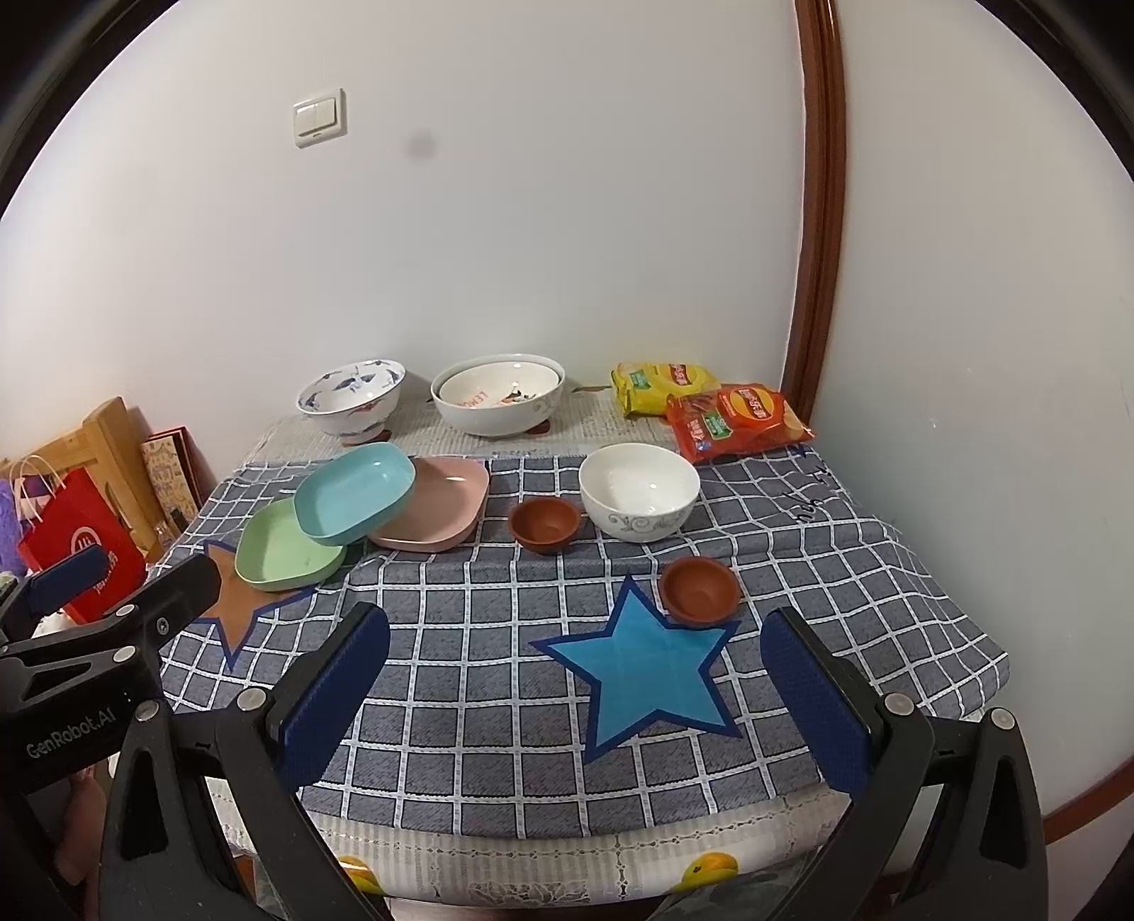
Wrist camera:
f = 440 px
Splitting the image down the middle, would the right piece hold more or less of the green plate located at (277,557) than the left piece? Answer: Less
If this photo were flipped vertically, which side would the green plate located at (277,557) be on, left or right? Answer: Left
